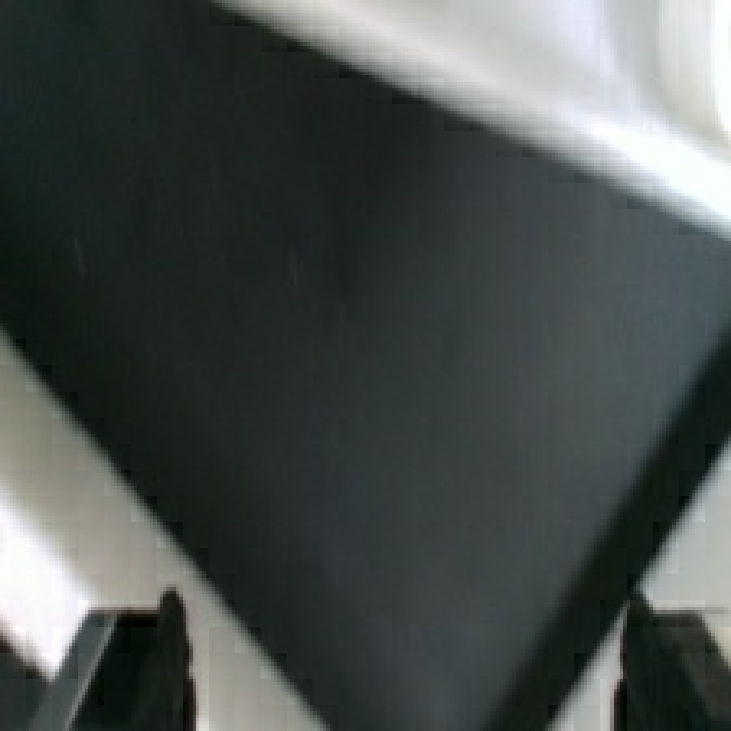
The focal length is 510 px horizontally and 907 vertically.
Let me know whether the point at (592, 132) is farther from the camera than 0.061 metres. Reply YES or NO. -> YES
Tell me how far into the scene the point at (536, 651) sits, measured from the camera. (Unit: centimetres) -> approximately 17.9 centimetres
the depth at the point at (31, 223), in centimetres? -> approximately 15.1 centimetres
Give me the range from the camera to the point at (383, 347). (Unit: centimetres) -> approximately 15.8 centimetres
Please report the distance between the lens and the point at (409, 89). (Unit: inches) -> approximately 5.7 inches
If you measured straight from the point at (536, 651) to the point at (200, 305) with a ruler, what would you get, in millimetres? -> approximately 129 millimetres
